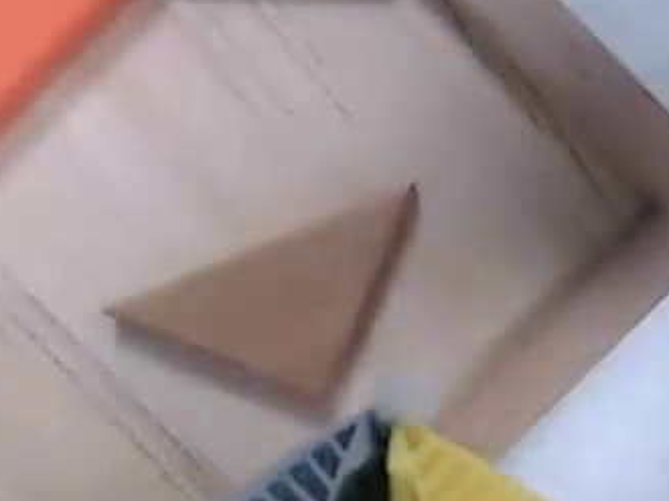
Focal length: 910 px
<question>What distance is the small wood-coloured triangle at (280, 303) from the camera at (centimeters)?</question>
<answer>about 14.3 cm</answer>
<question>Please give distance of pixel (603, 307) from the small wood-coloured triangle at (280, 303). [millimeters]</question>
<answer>about 49 mm</answer>
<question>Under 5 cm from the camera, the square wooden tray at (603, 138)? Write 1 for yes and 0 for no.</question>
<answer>0</answer>
